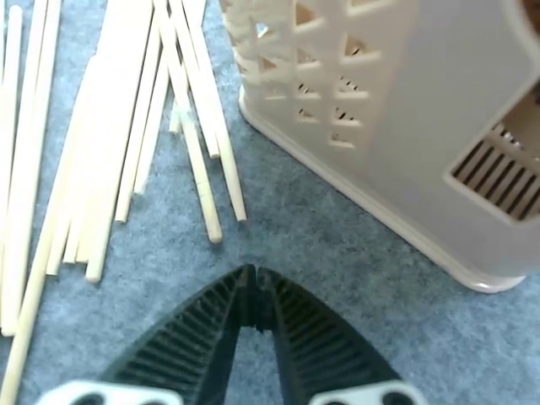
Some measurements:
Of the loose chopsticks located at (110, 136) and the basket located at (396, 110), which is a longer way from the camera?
the loose chopsticks

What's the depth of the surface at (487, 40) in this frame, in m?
approximately 0.065 m

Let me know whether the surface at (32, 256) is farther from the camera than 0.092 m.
yes

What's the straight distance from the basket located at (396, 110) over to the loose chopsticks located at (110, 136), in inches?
approximately 5.2 in

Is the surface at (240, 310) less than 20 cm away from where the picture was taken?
yes

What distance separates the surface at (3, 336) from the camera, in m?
approximately 0.151 m

